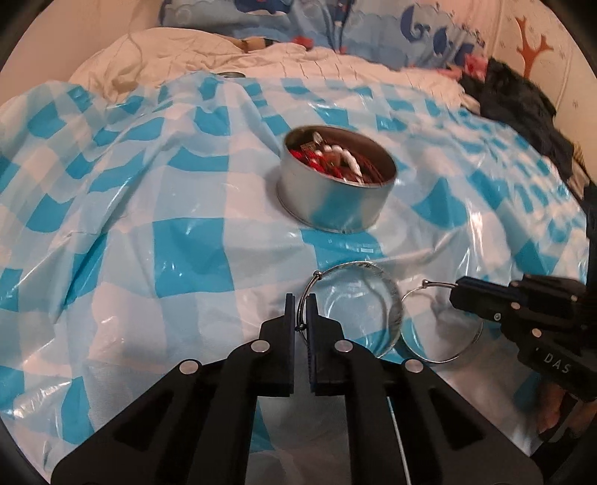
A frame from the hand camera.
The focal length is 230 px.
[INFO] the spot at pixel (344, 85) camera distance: 471mm
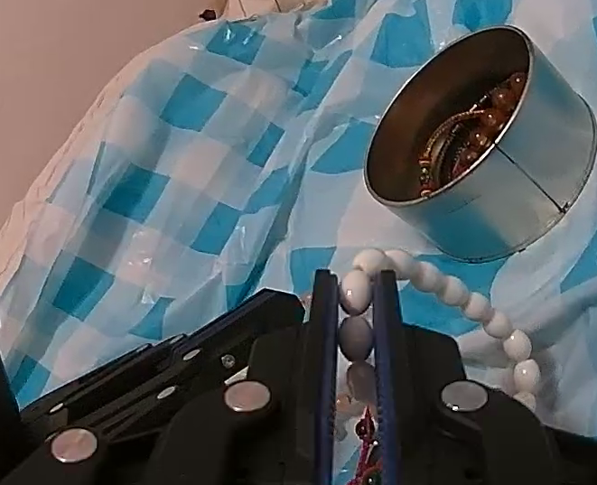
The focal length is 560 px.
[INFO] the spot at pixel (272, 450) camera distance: 78mm
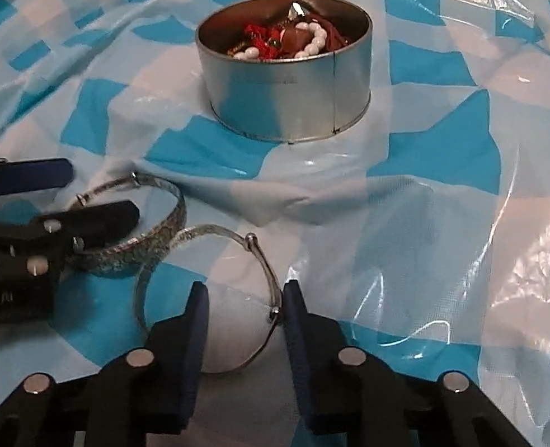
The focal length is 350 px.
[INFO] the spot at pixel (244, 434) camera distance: 90mm
